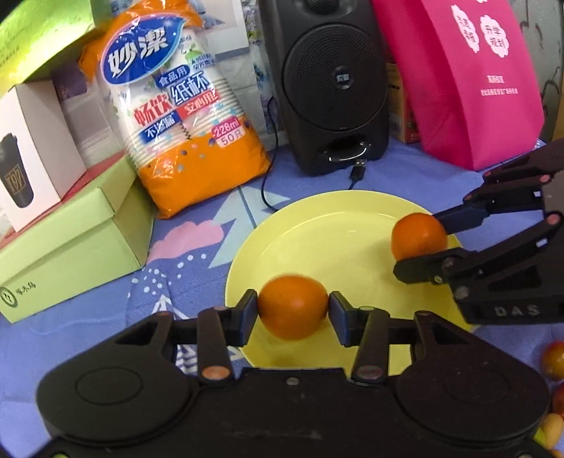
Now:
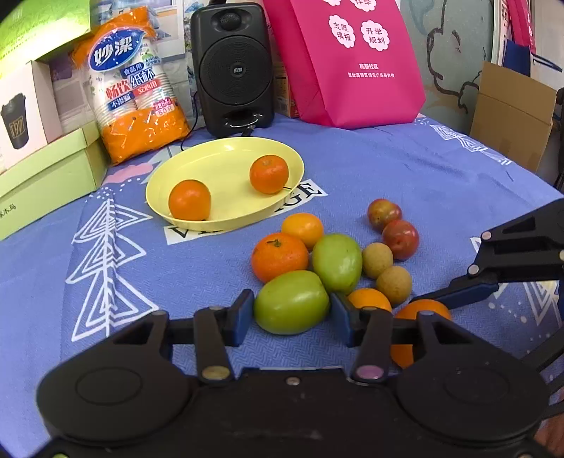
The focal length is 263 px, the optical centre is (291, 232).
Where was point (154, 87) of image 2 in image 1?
[210, 103]
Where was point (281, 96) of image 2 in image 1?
[392, 112]
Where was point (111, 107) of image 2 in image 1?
[146, 138]
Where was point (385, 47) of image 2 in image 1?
[506, 52]
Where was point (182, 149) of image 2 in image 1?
[265, 199]
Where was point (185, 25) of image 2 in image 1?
[245, 8]
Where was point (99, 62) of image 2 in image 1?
[118, 70]
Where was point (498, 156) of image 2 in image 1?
out of view
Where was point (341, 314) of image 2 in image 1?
on the gripper
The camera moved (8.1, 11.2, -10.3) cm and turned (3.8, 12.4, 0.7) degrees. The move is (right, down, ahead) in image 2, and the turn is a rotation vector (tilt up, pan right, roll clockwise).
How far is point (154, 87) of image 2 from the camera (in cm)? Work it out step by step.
In image 1: (210, 103)
Lens distortion: too large to triangulate
Estimated depth ≈ 33.2 cm
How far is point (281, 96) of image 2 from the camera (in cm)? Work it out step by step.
In image 1: (392, 112)
Lens distortion: too large to triangulate
Estimated depth ≈ 45.1 cm
